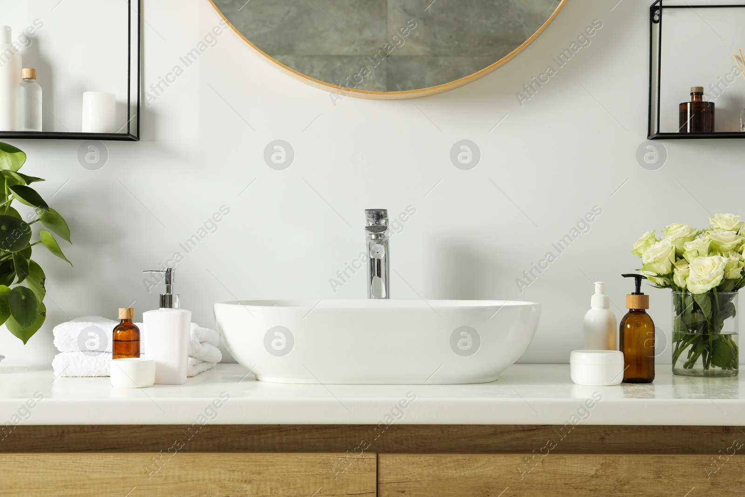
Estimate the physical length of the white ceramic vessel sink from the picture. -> approx. 50 cm
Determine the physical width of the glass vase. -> approx. 12 cm
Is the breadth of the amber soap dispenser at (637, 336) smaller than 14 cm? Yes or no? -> yes
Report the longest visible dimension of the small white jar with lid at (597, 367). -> approx. 9 cm
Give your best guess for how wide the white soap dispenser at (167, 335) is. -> approx. 8 cm
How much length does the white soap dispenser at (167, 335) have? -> approx. 20 cm
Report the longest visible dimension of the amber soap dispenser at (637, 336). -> approx. 19 cm
